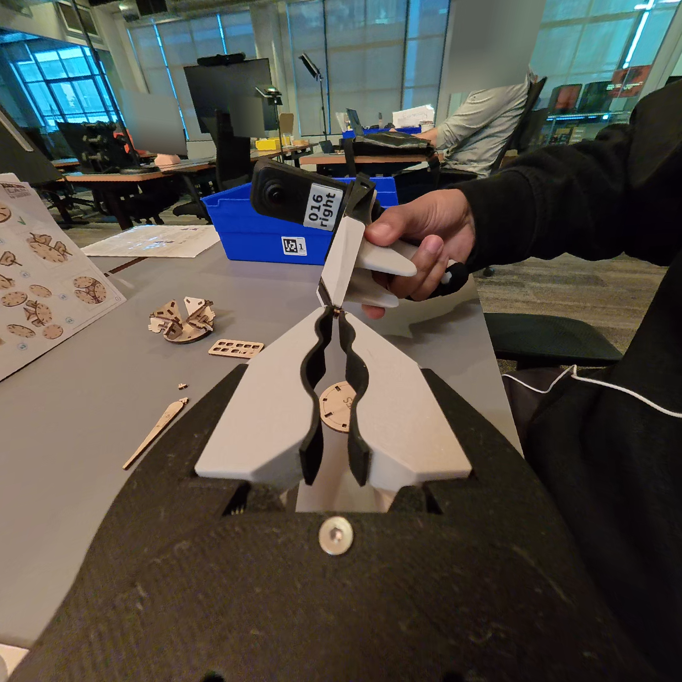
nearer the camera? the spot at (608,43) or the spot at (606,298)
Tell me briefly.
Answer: The spot at (606,298), by the look of it.
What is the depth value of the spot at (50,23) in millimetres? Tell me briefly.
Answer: About 4843 millimetres.
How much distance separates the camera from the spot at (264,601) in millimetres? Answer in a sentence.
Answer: That's 43 millimetres.
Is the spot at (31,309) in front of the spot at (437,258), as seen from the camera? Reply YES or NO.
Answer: NO
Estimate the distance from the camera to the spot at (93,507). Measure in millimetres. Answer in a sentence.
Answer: Its depth is about 176 millimetres.
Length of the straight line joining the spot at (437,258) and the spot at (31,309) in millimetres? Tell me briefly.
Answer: Roughly 415 millimetres in a straight line.
